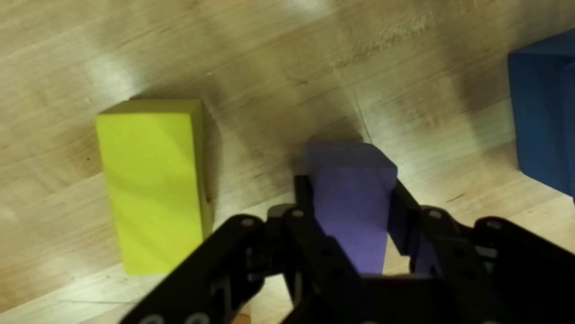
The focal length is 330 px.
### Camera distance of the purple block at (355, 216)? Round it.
It's about 15 centimetres away.

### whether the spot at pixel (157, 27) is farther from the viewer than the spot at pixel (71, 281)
No

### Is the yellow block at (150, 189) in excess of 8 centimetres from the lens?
Yes

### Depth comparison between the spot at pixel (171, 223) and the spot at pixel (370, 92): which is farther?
The spot at pixel (370, 92) lies farther out.

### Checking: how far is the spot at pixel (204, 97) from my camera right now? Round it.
The spot at pixel (204, 97) sits about 16 centimetres away.

